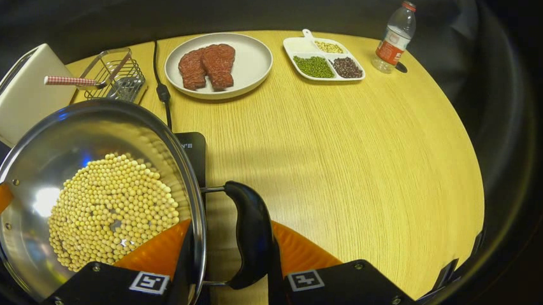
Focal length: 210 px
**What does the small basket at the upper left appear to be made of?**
It appears to be made of metal wire.

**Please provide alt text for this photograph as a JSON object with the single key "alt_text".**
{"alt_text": "Tabletop with a pan of yellow beans, a plate of reddish-brown food, a divided tray and a bottle, seen from a gripper camera."}

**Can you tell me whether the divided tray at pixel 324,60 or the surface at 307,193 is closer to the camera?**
The surface at 307,193.

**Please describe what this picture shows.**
A wrist or gripper camera looks down on a light wooden table holding a metal pan of yellow beans, a plate of reddish-brown meat-like pieces, a divided tray of beans, a wire basket and a plastic bottle, with orange gripper fingers at the lower edge.

